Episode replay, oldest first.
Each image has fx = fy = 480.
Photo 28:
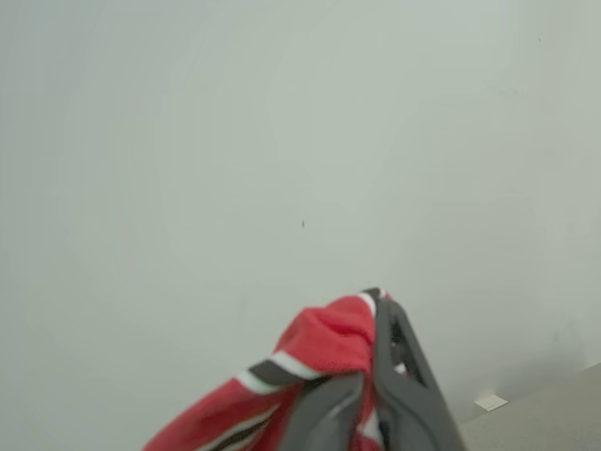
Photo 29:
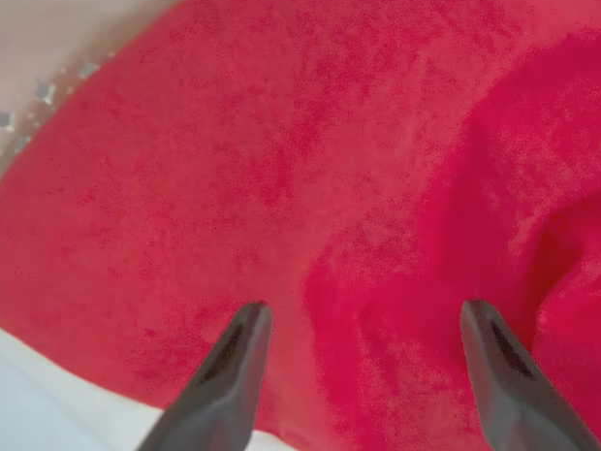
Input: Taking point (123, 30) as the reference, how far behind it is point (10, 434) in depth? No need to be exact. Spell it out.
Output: Two centimetres.
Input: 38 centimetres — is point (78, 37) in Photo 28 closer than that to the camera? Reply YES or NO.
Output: NO.
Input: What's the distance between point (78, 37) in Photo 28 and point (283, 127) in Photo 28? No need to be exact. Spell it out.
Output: Twenty-four centimetres.
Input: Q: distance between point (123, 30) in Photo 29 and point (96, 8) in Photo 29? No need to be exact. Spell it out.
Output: One centimetre.
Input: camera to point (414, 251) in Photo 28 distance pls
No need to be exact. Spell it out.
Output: Eighty-two centimetres.
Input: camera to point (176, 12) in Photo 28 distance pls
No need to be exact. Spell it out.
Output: Fifty-three centimetres.
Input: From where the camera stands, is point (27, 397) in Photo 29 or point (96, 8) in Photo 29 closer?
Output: Point (96, 8) in Photo 29.
